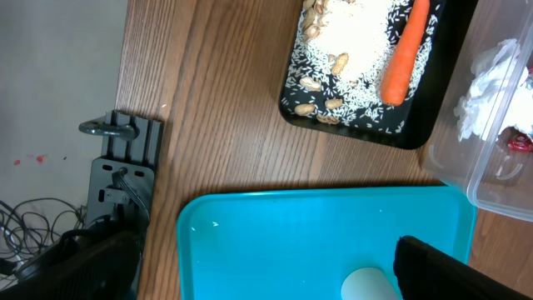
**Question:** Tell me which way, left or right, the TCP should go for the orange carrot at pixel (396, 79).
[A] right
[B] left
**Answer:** [A]

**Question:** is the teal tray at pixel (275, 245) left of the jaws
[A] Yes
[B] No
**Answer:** [B]

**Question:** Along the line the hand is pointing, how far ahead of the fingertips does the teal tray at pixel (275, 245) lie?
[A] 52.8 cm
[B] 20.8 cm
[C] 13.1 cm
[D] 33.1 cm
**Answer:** [B]

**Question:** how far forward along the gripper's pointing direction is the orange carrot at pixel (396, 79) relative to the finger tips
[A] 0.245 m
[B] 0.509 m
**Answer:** [A]

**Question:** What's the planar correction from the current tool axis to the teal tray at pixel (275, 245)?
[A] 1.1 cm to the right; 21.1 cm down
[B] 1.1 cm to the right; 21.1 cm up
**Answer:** [A]

